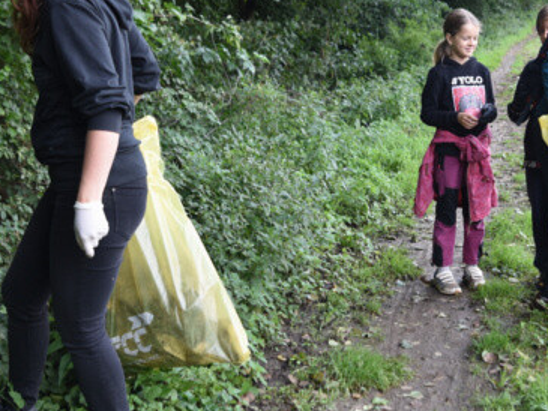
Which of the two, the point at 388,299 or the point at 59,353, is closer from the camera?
the point at 59,353

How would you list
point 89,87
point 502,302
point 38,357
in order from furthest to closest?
point 502,302, point 38,357, point 89,87

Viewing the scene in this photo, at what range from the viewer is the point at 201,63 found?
202 inches

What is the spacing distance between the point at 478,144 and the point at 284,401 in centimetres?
195

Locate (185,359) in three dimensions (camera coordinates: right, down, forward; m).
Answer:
(-0.35, 0.60, 2.55)

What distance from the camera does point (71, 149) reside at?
203 centimetres

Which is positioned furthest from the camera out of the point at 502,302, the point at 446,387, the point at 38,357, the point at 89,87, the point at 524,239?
the point at 524,239

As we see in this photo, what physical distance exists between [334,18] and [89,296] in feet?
32.9

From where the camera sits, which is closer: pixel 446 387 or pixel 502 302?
pixel 446 387

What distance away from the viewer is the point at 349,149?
22.0 feet

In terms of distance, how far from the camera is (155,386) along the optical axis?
110 inches

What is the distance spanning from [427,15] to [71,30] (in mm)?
14399

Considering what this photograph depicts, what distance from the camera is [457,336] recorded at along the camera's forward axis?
3.55m

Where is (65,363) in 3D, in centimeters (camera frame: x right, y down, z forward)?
(-88, 67, 270)

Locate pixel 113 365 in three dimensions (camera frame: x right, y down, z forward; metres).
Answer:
(-0.57, 0.56, 2.27)

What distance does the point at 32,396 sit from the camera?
2.46 m

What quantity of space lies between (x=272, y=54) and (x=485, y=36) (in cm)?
1364

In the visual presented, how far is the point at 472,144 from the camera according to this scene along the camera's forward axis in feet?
12.9

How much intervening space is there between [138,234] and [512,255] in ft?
9.53

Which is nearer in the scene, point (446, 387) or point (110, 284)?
point (110, 284)

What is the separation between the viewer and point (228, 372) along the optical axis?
308cm

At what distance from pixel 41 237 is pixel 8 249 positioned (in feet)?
4.64

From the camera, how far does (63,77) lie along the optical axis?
6.53 feet
